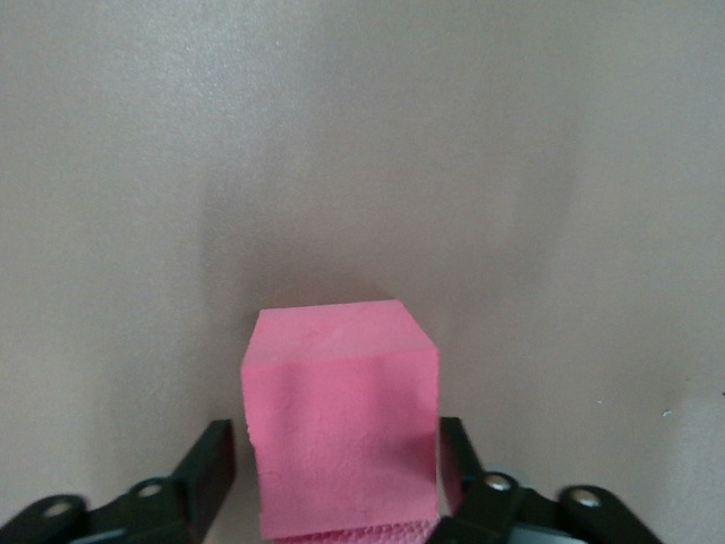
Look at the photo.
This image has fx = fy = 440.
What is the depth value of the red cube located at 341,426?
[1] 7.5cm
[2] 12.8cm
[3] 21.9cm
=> [2]
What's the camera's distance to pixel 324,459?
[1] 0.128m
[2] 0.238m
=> [1]
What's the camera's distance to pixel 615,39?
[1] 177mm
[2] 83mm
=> [1]
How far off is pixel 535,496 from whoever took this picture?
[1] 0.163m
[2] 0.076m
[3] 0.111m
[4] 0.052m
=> [3]
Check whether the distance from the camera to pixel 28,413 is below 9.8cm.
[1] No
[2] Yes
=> [1]
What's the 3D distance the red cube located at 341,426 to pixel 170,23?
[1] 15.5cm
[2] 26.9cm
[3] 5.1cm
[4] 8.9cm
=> [1]
